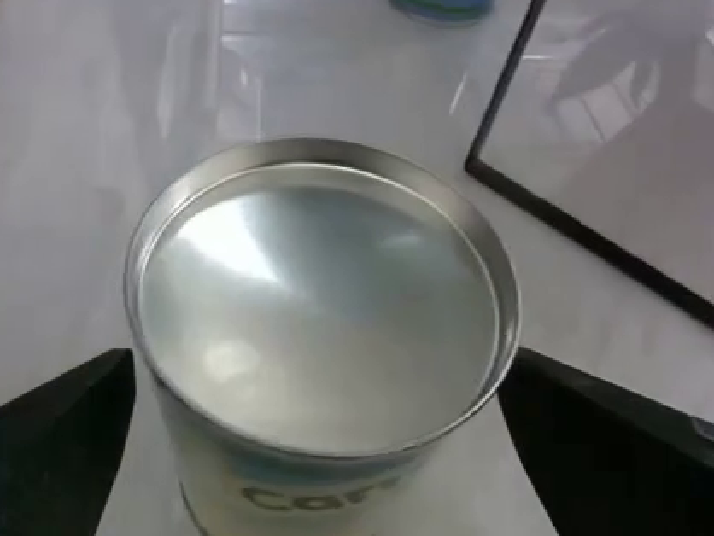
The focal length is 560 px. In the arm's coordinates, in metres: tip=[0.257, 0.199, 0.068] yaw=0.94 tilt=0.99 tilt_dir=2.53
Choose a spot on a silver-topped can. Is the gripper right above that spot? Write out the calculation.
Silver-topped can: pixel (321, 364)
Where the gripper would land: (328, 382)
Offset right in the picture ≈ -0.002 m
Offset up in the picture ≈ -0.003 m
Picture right, in the arm's axes = (cos(yaw), sin(yaw)) = (cos(0.94), sin(0.94)) = (0.590, 0.808)
Picture up, in the arm's axes = (-sin(yaw), cos(yaw)) = (-0.808, 0.590)
Move = offset right × picture right + offset up × picture up = -0.002 × (0.590, 0.808) + (-0.003) × (-0.808, 0.590) = (0.001, -0.003) m
New position = tip + move = (0.257, 0.199) + (0.001, -0.003) = (0.258, 0.196) m
Distance to move = √(0.001² + (-0.003)²) = 0.003 m
Lined up (within 0.02 m)? 0.003 < 0.02, so yes
